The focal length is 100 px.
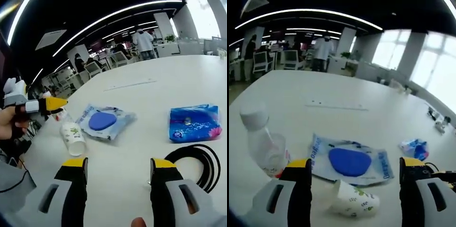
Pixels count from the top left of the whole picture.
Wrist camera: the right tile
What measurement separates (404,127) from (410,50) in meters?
3.102

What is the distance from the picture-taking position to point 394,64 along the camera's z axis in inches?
110.81

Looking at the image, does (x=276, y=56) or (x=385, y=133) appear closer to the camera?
(x=385, y=133)

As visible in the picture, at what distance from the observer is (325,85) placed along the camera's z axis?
61.7 cm

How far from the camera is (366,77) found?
204.5 cm

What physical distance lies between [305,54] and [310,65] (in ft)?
1.272

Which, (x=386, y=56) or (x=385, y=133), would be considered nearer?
(x=385, y=133)

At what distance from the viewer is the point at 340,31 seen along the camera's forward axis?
429.8 cm

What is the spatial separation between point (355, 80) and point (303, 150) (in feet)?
2.743

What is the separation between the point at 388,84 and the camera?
1.914 metres

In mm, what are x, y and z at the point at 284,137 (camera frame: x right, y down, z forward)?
(-167, 66, 246)

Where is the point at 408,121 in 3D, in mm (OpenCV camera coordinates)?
(379, 46, 493)

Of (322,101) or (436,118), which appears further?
(436,118)

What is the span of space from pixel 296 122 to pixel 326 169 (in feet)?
0.604

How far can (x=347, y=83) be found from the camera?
29.68 inches

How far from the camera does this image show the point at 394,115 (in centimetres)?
51.3

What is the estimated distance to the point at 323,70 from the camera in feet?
8.801
